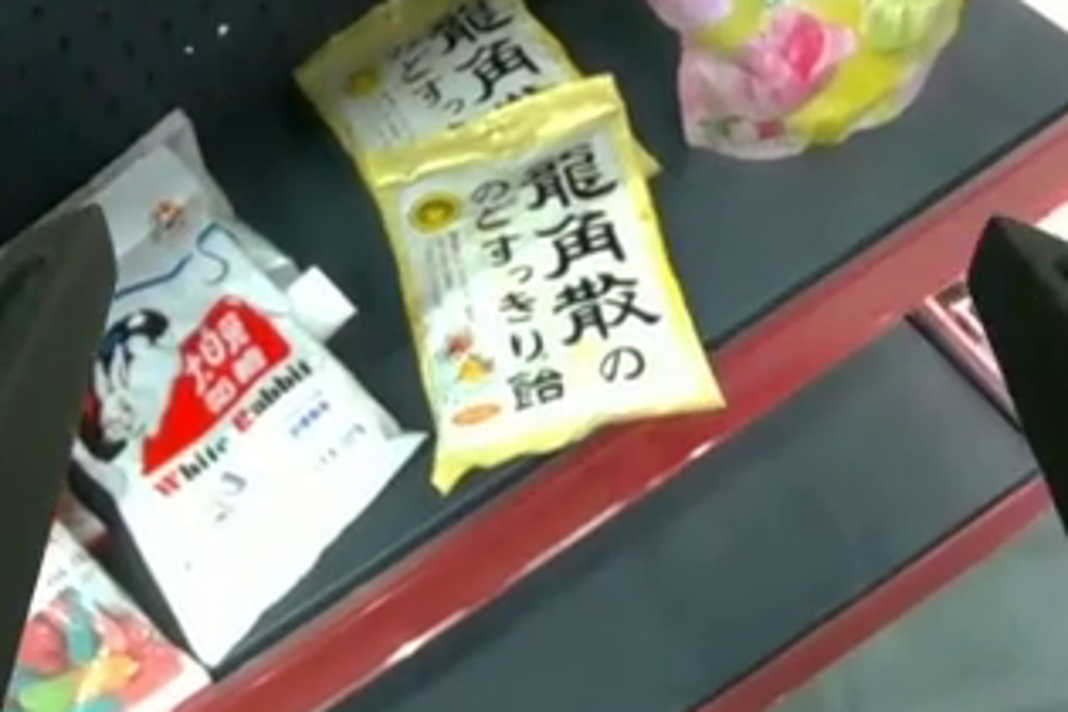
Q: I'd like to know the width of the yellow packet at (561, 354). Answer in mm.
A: approximately 119 millimetres
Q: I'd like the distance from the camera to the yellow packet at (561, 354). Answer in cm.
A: approximately 49.9 centimetres
